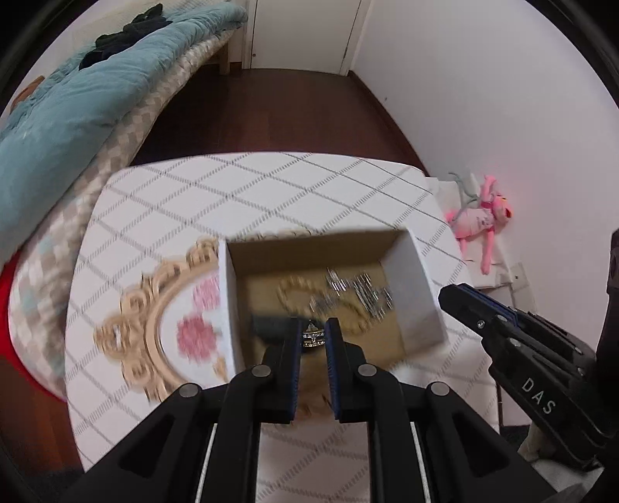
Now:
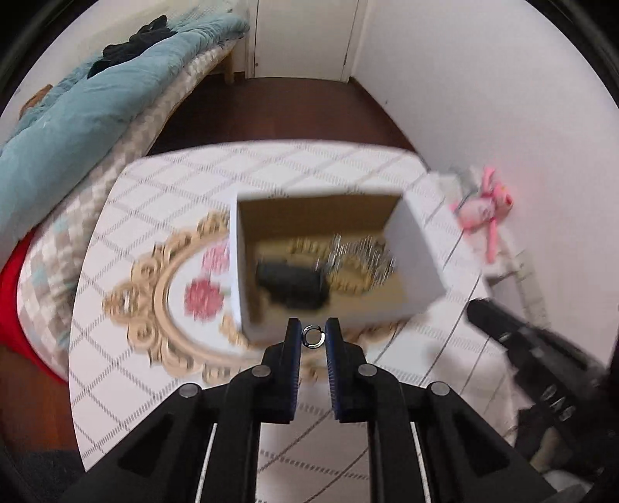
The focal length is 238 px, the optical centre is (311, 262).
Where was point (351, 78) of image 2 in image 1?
[350, 72]
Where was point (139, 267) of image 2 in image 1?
[128, 300]
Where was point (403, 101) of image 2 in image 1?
[403, 100]
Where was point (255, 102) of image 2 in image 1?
[250, 95]
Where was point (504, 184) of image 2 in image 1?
[504, 196]
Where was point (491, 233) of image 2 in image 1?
[488, 243]
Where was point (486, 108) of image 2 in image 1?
[490, 115]
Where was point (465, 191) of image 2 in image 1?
[465, 198]
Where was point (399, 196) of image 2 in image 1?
[401, 231]
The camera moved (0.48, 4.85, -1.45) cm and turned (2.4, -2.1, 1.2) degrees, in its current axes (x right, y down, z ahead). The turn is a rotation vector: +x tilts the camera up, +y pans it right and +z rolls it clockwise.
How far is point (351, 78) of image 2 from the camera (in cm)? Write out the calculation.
Same point in image 1: (350, 72)
Lens distortion: too large to triangulate
Depth ≈ 166.9 cm
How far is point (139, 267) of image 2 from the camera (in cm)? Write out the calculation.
Same point in image 1: (128, 300)
Lens distortion: too large to triangulate
Depth ≈ 22.4 cm
